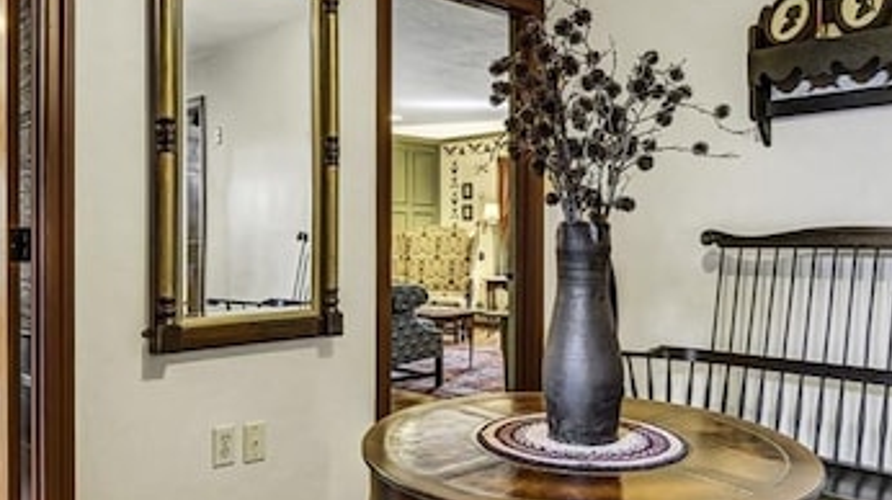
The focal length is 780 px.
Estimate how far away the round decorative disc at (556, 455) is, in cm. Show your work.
Opposite edges: (477, 439), (688, 451)
Physical span ≈ 38.2 cm
Span in the image = √((688 - 477)² + (451 - 439)²) = 211 px
Depth = focal length · physical span / span in the image = 780 · 38.2 / 211 = 141.2 cm
